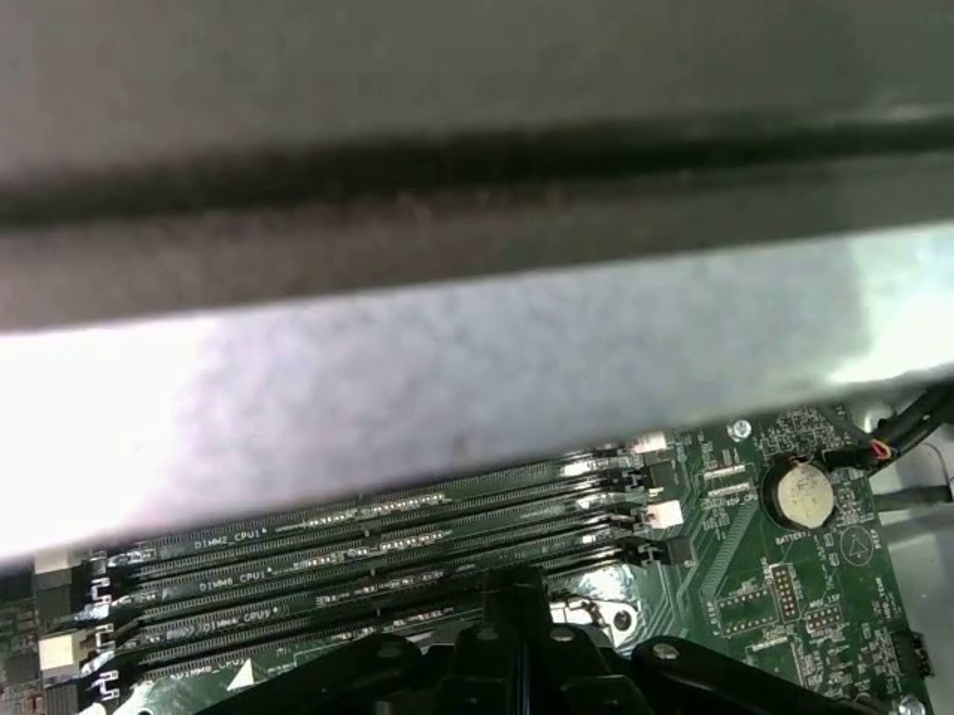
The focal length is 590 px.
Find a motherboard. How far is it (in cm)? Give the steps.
Position in the image: (740, 547)
Edges: (36, 565), (889, 558)
Apparent size = √((889 − 36)² + (565 − 558)²) = 853 px
Actual size ≈ 24.4 cm
Depth = focal length × actual size ÷ apparent size = 590 × 24.4 ÷ 853 = 16.9 cm
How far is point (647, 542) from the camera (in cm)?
16.6
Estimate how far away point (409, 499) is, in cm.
16.4
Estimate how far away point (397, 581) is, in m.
0.16
